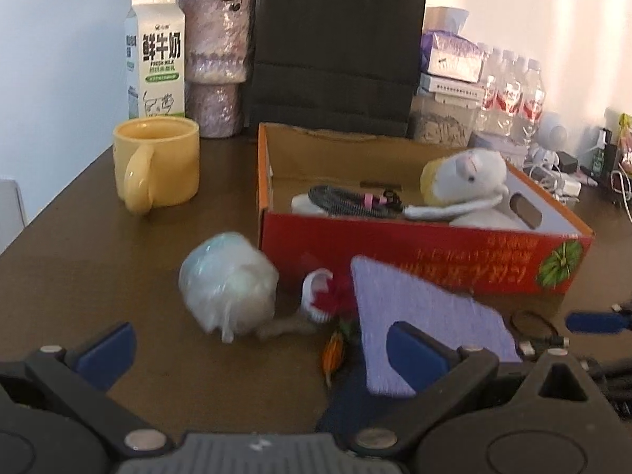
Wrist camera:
Q1. Suppose two copies of the yellow mug slid sideways at the same speed in opposite directions. Which way, right or left, is the one that exits the photo last going? Return JSON.
A1. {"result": "right"}

Q2. Was the camera aimed too far left to have the yellow mug centred? Return JSON.
A2. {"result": "no"}

